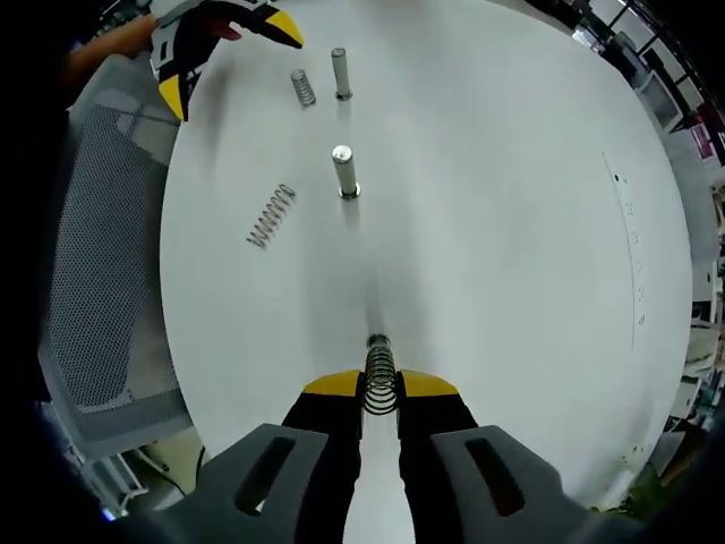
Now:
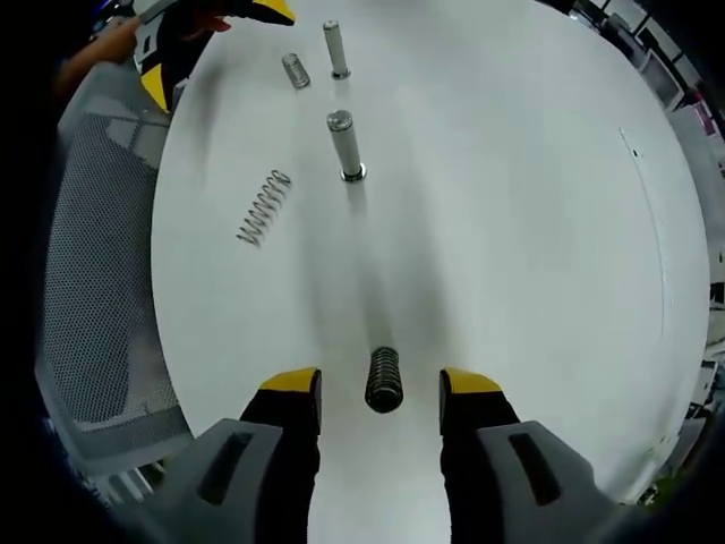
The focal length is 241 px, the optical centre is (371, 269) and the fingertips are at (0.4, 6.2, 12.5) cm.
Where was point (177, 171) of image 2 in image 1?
[186, 170]
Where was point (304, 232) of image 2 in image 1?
[305, 240]
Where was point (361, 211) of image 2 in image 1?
[356, 224]
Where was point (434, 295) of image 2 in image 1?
[416, 300]
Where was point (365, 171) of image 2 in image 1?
[359, 190]
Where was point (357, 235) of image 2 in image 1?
[351, 246]
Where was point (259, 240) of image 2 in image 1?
[266, 244]
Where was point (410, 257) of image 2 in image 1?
[397, 267]
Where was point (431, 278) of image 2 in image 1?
[414, 285]
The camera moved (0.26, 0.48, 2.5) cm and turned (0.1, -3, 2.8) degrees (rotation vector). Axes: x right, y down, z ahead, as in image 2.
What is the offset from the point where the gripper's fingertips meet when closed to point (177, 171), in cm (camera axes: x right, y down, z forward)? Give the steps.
Match in image 1: (186, 170)
Lens distortion: too large to triangulate
Estimated depth ≈ 16.0 cm
Right of the camera ≈ -18.6 cm
Down from the camera ≈ -9.4 cm
From the fingertips = (right, down, depth) - fingertips = (-18.6, -9.4, 16.0) - (0.4, 6.2, 12.5) = (-19.0, -15.6, 3.5) cm
Would the fingertips close on that exact spot? no
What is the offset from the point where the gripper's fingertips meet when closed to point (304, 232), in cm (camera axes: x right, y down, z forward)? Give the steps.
Match in image 1: (305, 240)
Lens distortion: small
Corrected for the turn = (305, 240) rotated by (-0.1, 3, -2.8) degrees = (317, 244)
Parallax in x = 317 - 304 = 13 px
Pixels from centre = 317 - 371 = -54 px
Depth = (focal length · move right - pixels from centre · move ahead) / parallax = (241 · 0.26 - (-54) · 2.5) / 13 = (62.66 - (-135)) / 13 = 197.66 / 13 = 15.2 cm
Right of the camera ≈ -4.4 cm
Down from the camera ≈ -2.4 cm
From the fingertips = (right, down, depth) - fingertips = (-4.4, -2.4, 15.2) - (0.4, 6.2, 12.5) = (-4.8, -8.6, 2.7) cm
Would the fingertips close on that exact spot? no
